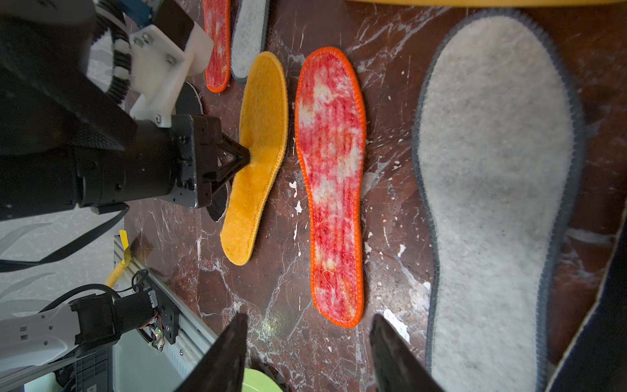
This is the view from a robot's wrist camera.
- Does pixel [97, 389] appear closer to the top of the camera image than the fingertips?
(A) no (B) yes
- (A) no
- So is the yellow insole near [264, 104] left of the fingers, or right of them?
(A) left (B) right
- (A) left
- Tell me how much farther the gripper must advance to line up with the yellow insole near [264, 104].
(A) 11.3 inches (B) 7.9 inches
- (B) 7.9 inches
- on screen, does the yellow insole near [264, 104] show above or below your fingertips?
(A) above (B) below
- (A) above
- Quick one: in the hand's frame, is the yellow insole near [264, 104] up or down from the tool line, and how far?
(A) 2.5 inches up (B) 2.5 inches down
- (A) 2.5 inches up
